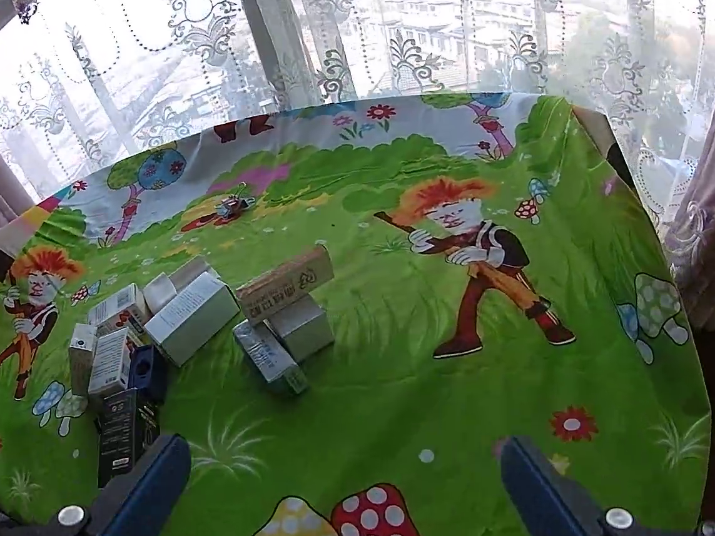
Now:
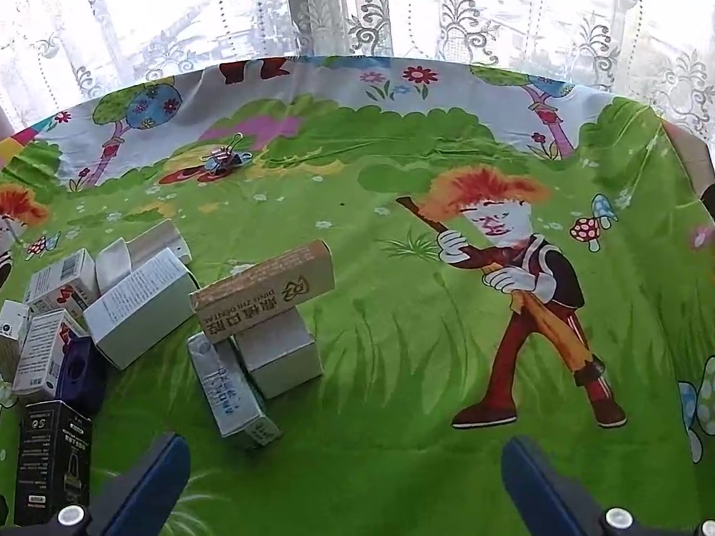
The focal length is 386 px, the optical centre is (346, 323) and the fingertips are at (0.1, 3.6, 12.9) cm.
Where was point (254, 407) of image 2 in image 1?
[290, 359]
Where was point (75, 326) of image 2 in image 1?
[136, 339]
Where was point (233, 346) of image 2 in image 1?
[266, 327]
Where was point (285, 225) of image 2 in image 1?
[291, 248]
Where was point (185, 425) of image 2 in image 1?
[235, 393]
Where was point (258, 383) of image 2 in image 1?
[289, 348]
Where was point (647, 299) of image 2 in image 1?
[579, 248]
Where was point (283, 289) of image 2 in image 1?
[298, 279]
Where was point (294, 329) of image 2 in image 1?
[310, 308]
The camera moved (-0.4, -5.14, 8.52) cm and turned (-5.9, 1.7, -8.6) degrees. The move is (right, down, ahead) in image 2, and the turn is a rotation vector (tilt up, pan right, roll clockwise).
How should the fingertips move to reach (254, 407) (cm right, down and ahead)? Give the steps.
Same point in image 1: (290, 359)
Lens distortion: small
Corrected for the turn = (290, 359) rotated by (5.9, -1.7, 8.6) degrees = (277, 310)
Disparity in y = 310 − 407 = -97 px
Pixels from centre = 310 − 323 = -13 px
Depth = (focal length × move down − pixels from centre × move ahead) / disparity = (386 × (-5.14) − (-13) × 8.52) / (-97) = (-1984.04 − (-110.76)) / (-97) = -1873.28 / (-97) = 19.3 cm
Right of the camera ≈ -4.8 cm
Down from the camera ≈ 4.4 cm
Offset = (right, down, depth) − fingertips = (-4.8, 4.4, 19.3) − (0.1, 3.6, 12.9) = (-4.9, 0.8, 6.4) cm
Between the fingers? no
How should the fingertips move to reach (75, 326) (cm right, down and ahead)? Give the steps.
Same point in image 1: (136, 339)
Lens distortion: large, but it mostly cancels out here
Corrected for the turn = (136, 339) rotated by (5.9, -1.7, 8.6) degrees = (123, 266)
Disparity in y = 266 − 326 = -60 px
Pixels from centre = 266 − 323 = -57 px
Depth = (focal length × move down − pixels from centre × move ahead) / disparity = (386 × (-5.14) − (-57) × 8.52) / (-60) = (-1984.04 − (-485.64)) / (-60) = -1498.4 / (-60) = 25.0 cm
Right of the camera ≈ -21.5 cm
Down from the camera ≈ 0.2 cm
Offset = (right, down, depth) − fingertips = (-21.5, 0.2, 25.0) − (0.1, 3.6, 12.9) = (-21.6, -3.4, 12.1) cm
Between the fingers? no
